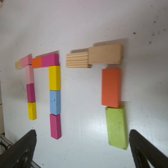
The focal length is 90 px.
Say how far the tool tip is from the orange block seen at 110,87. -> 0.09 meters
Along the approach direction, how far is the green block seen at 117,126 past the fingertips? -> 0.05 meters
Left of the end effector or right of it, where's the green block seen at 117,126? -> right
